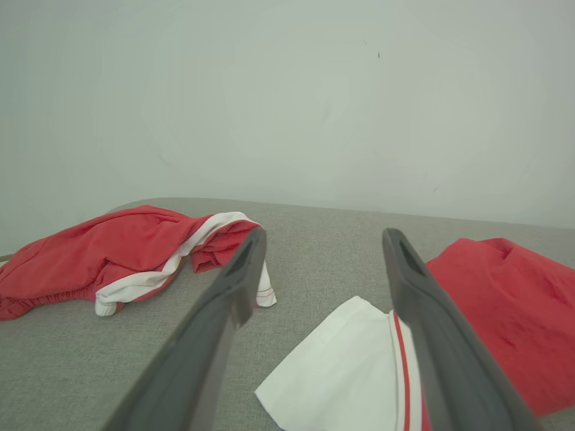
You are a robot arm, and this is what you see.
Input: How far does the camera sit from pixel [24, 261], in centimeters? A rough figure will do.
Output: 29 centimeters from the camera.
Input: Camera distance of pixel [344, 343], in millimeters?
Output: 241 millimeters from the camera.
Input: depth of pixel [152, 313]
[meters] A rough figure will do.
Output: The camera is 0.28 meters from pixel [152, 313].
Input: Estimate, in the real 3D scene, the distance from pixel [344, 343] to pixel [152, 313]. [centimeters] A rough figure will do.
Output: Around 18 centimeters.
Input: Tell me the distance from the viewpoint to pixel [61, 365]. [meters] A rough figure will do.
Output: That's 0.23 meters.
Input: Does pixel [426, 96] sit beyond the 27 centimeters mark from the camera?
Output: Yes
